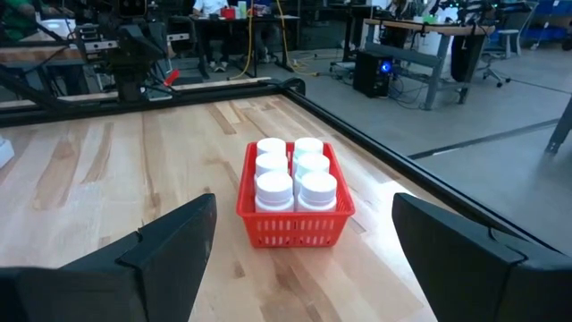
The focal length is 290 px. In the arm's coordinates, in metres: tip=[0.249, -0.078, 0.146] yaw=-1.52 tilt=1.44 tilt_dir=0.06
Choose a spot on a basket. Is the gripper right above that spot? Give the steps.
Basket: at (277, 229)
Going straight down, the gripper lands: below the picture
Offset right in the picture ~ -0.021 m
Offset up in the picture ~ 0.135 m
Picture right, in the arm's axes = (cos(yaw), sin(yaw)) = (cos(-1.52), sin(-1.52)) = (0.051, -0.999)
Picture up, in the arm's axes = (-sin(yaw), cos(yaw)) = (0.999, 0.051)
Move = offset right * picture right + offset up * picture up = -0.021 * (0.051, -0.999) + 0.135 * (0.999, 0.051) = (0.134, 0.028) m
Goal = tip + move = (0.249, -0.078) + (0.134, 0.028) = (0.383, -0.050) m
Length of the move = sqrt(0.134**2 + 0.028**2) = 0.137 m
Lined up (within 0.02 m)? 0.137 >= 0.02, so no
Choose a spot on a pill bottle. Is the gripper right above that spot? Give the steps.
Pill bottle: at (271, 144)
Going straight down, the gripper lands: below the picture
Offset right in the picture ~ -0.029 m
Offset up in the picture ~ 0.235 m
Picture right, in the arm's axes = (cos(yaw), sin(yaw)) = (cos(-1.52), sin(-1.52)) = (0.051, -0.999)
Picture up, in the arm's axes = (-sin(yaw), cos(yaw)) = (0.999, 0.051)
Move = offset right * picture right + offset up * picture up = -0.029 * (0.051, -0.999) + 0.235 * (0.999, 0.051) = (0.233, 0.041) m
Goal = tip + move = (0.249, -0.078) + (0.233, 0.041) = (0.482, -0.037) m
Length of the move = sqrt(0.233**2 + 0.041**2) = 0.237 m
Lined up (within 0.02 m)? 0.237 >= 0.02, so no
